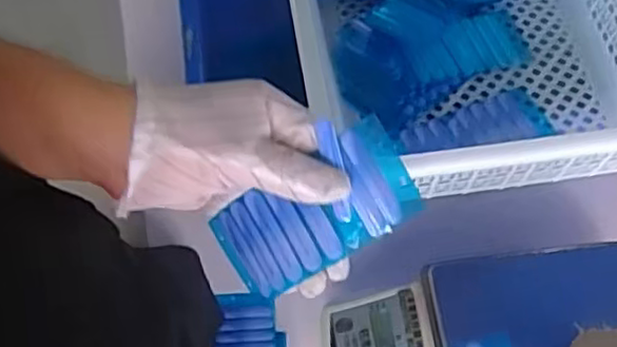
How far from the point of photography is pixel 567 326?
1.689 ft

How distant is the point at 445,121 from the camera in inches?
21.16

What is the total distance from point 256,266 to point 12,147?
0.435 ft

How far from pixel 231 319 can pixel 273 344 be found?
0.045 meters

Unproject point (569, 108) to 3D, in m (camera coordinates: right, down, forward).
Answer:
(0.199, -0.049, 0.539)

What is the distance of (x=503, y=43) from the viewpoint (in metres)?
0.573

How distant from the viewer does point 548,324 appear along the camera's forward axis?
51.6 cm

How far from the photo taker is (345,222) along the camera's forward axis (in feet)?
1.150

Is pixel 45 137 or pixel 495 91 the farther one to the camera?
pixel 495 91

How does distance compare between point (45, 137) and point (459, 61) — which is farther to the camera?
point (459, 61)

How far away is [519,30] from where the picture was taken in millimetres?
586

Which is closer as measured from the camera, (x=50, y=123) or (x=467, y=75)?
(x=50, y=123)

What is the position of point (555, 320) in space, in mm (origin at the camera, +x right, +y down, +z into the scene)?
(186, 111, 516)

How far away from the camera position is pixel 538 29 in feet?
1.924

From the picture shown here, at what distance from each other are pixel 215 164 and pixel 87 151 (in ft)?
0.205

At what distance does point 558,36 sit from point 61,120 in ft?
1.364

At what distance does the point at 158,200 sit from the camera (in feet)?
1.107

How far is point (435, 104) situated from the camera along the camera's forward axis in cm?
54.0

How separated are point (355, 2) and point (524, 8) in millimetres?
142

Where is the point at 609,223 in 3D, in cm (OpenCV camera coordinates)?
(27.1, 4.6, 62.7)

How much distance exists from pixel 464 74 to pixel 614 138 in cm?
15.8
